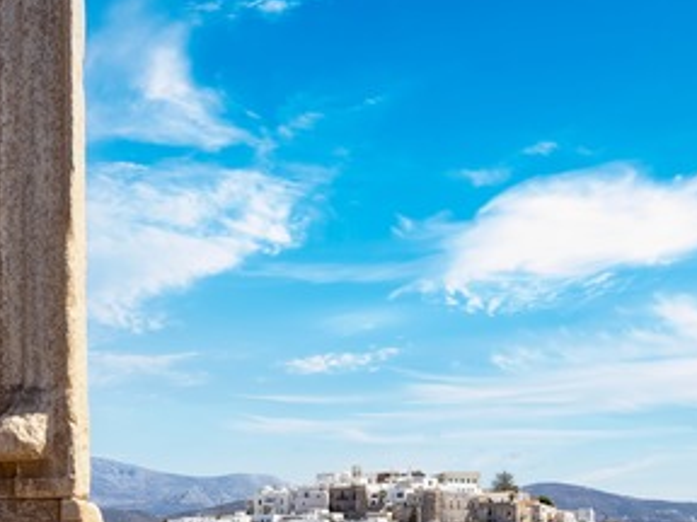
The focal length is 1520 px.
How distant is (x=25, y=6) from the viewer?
32.1 feet

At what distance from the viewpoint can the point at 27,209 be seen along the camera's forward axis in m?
9.59

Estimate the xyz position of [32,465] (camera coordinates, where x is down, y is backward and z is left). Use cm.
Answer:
(126, -927, 195)

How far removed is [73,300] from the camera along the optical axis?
9.54 metres

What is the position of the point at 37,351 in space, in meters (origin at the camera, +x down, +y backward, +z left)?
(0.57, -9.45, 1.96)

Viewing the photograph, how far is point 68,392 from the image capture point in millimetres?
9427

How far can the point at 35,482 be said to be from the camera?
9276 millimetres

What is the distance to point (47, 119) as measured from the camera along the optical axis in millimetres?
9653

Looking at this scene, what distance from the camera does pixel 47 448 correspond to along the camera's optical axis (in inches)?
364

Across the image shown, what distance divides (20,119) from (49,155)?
0.31 meters

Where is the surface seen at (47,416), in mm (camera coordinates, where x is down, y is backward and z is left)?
(966, -9301, 1863)

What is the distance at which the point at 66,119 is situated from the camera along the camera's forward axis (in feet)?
31.6

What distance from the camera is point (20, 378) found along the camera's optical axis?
31.0 ft
